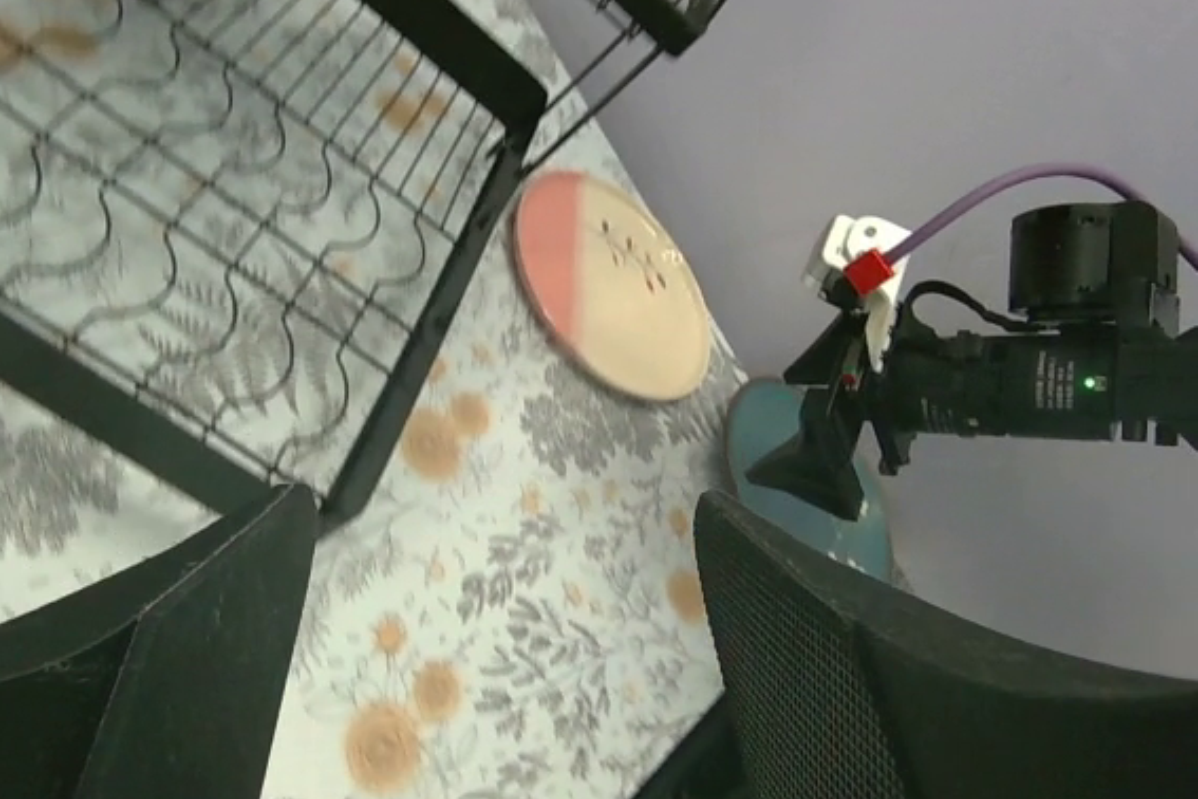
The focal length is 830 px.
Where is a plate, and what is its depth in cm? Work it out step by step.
Location: (609, 282)
Endpoints: (534, 178), (688, 393)
Apparent size = √((688 - 534)² + (393 - 178)²) = 264 px
True size ≈ 21.3 cm
Depth = focal length × true size / apparent size = 830 × 21.3 / 264 = 67.0 cm
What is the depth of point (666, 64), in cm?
76.6
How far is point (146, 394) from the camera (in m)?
0.398
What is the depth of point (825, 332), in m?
0.555
